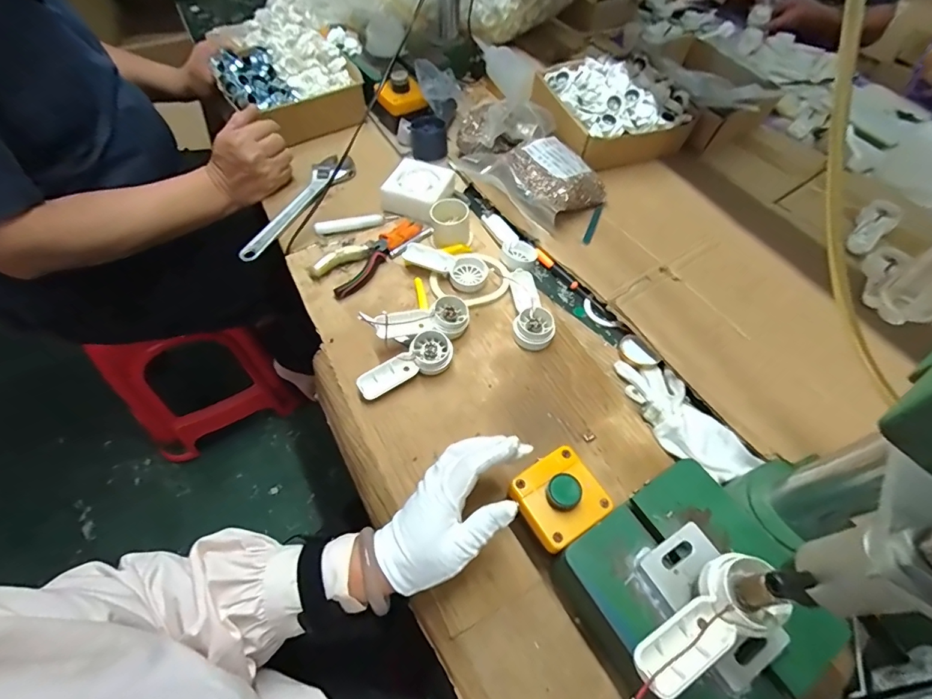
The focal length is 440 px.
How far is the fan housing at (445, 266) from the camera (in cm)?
58.8
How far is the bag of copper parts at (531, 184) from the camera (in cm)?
65.2
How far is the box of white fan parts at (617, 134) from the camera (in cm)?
71.9
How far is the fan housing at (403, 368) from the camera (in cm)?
49.3
